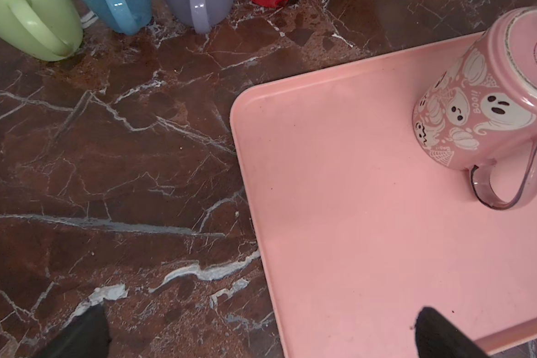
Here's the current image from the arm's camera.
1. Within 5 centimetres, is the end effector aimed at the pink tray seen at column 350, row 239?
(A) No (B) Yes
A
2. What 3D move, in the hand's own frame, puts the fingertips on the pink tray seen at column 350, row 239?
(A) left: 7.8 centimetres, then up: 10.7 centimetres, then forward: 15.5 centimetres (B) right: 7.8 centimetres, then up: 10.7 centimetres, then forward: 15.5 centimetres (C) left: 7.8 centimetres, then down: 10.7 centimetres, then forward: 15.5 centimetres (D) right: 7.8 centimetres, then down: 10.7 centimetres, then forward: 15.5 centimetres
D
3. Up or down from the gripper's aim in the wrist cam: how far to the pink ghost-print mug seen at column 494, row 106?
Up: 1.4 centimetres.
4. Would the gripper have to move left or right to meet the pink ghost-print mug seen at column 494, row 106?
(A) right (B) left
A
